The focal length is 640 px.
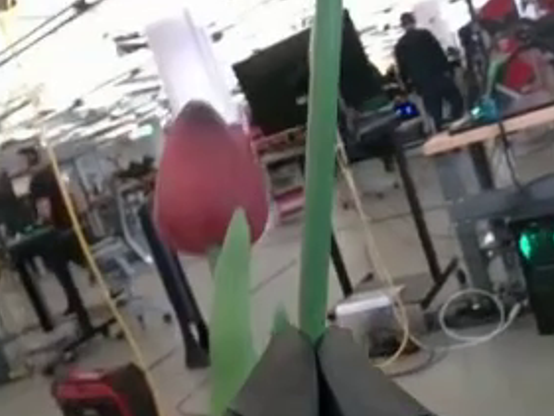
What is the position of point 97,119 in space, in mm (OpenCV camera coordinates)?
(-1371, -670, 4864)

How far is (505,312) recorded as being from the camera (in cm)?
279.1

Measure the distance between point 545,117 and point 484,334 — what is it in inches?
36.32

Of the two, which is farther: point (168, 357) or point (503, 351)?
point (168, 357)

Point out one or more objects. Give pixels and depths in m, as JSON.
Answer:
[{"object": "green stem", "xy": [326, 113], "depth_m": 0.115}]

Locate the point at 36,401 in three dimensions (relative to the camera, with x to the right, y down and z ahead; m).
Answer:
(-1.468, 1.178, 3.751)

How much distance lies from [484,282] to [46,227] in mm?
2902

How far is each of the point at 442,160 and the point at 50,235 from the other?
272.1 cm

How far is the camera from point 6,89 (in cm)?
478.5

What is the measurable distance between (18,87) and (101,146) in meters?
0.748

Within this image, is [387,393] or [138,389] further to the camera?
[138,389]

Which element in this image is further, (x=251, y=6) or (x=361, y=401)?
(x=251, y=6)

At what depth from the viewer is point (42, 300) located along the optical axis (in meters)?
4.459

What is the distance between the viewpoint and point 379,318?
9.891 feet

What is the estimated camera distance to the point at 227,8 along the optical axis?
14.774ft

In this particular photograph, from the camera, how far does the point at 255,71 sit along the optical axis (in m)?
3.144

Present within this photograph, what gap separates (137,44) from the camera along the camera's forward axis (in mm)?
4858

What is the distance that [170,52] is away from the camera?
422.7 cm
